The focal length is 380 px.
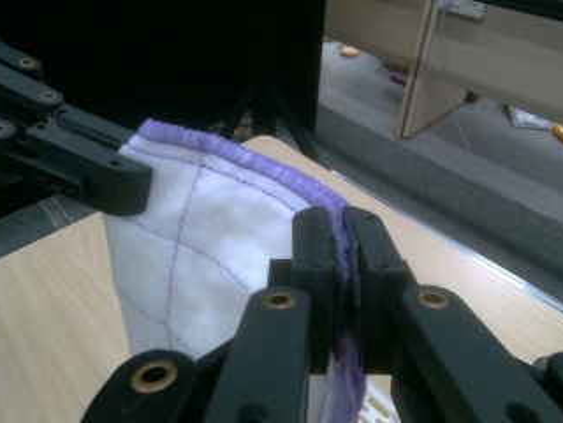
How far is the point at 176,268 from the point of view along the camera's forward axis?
14.1 cm

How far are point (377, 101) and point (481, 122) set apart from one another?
1.791 ft

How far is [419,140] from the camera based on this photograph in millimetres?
1809

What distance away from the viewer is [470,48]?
1.43 meters

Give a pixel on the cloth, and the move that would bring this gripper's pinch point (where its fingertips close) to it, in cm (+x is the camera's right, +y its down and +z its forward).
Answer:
(215,230), offset (-3.5, 0.0, 1.4)

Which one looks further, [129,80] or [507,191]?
[507,191]

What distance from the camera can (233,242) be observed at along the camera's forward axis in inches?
4.85

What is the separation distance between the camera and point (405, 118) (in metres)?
1.75

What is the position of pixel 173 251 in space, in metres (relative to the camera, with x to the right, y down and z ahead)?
(-0.039, 0.014, 0.140)

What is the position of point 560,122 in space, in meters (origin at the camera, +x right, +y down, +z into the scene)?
(1.001, -0.320, 1.325)

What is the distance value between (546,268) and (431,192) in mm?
481

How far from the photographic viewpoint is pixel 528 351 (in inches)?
15.34

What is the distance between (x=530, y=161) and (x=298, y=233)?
6.463ft

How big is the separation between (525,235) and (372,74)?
136.8 cm

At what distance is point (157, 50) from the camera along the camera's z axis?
1200mm

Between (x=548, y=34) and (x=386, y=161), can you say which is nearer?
(x=548, y=34)

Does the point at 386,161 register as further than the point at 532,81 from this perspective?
Yes

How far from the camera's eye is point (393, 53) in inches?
66.47
